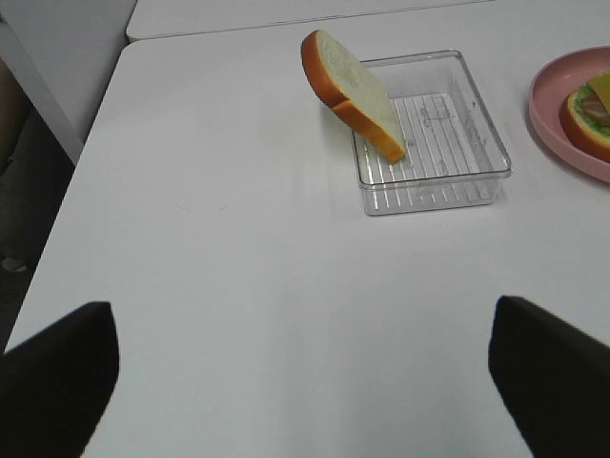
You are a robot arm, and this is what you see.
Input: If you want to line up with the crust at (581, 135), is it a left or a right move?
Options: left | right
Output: right
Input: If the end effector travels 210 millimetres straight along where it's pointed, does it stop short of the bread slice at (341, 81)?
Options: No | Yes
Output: Yes
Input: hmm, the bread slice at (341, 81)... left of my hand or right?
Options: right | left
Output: right
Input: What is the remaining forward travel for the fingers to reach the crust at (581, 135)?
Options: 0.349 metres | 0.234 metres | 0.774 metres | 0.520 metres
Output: 0.349 metres
